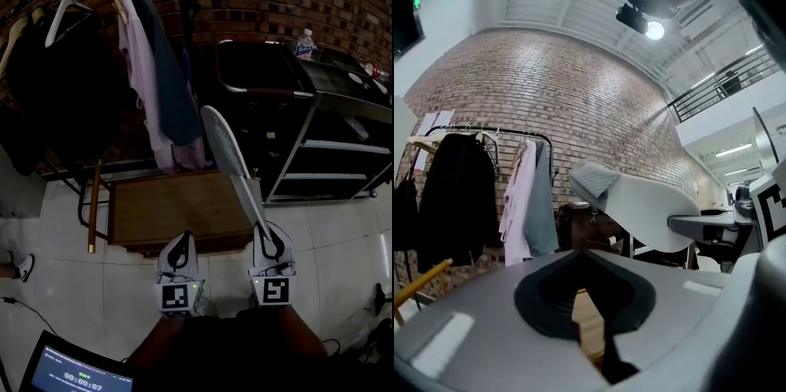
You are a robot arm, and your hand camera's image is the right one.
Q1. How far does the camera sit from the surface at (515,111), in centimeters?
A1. 81.0

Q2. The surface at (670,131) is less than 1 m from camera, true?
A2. No.

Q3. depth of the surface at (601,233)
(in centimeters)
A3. 56.2

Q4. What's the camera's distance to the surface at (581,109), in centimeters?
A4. 114.5

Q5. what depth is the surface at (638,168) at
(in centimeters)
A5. 141.8

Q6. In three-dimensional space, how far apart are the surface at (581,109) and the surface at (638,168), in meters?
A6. 0.999

